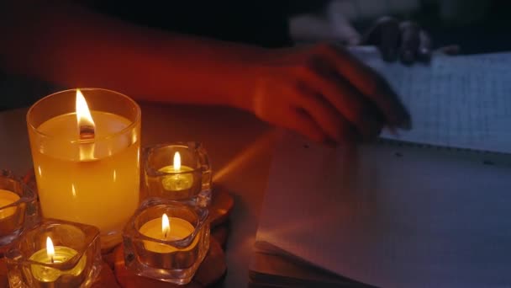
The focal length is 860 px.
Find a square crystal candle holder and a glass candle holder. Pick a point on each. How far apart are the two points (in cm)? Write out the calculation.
Square crystal candle holder: at (170, 246), depth ≈ 54.0 cm
Glass candle holder: at (87, 159), depth ≈ 54.3 cm
Gap in the image plane ≈ 7.5 cm
Depth gap = 54.3 - 54.0 = 0.3 cm
Straight-line distance = √(gap in the image plane² + depth gap²) = √(7.5² + 0.3²) = 7.5 cm
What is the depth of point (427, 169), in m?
0.656
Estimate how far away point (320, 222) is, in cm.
59.7
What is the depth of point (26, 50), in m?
0.770
